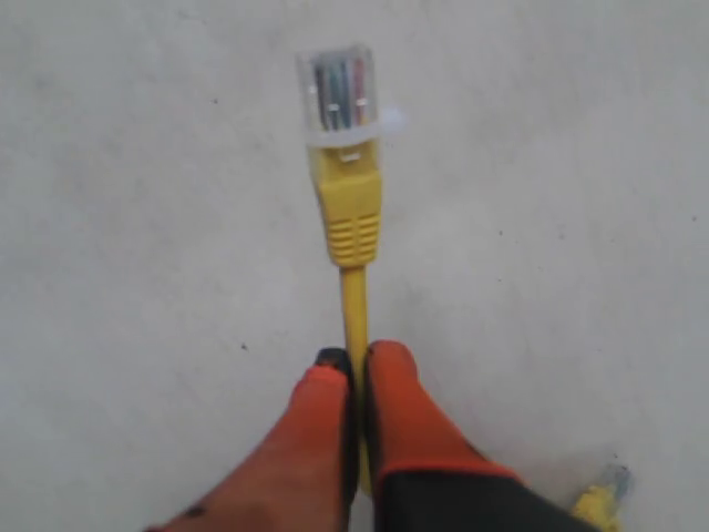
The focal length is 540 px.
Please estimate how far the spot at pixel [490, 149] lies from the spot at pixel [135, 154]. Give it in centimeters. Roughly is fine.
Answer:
12 cm
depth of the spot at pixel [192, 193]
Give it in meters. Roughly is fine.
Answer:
0.18 m
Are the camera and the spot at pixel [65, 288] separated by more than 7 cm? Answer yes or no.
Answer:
yes
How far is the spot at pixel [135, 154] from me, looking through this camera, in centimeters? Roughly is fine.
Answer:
17 cm
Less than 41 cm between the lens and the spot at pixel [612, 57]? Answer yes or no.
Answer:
yes
